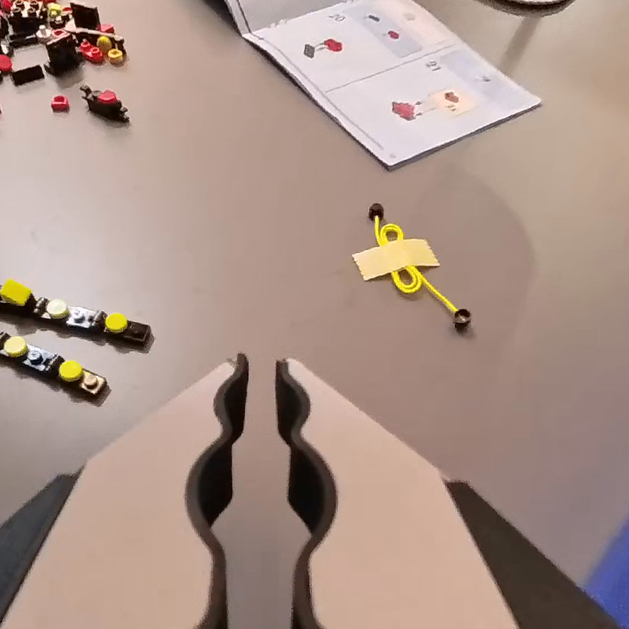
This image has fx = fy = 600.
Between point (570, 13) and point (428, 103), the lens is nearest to point (428, 103).
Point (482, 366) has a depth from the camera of 0.24 meters.
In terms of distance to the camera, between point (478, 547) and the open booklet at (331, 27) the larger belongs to the open booklet at (331, 27).
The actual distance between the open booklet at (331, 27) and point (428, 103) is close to 0.08 meters.
